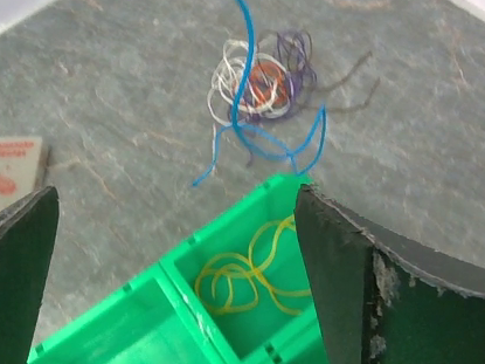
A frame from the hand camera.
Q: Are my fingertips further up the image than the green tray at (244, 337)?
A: Yes.
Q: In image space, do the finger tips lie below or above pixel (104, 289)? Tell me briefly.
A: The finger tips appear above pixel (104, 289) in the picture.
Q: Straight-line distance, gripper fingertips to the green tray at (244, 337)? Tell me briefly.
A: Close to 34.2cm.
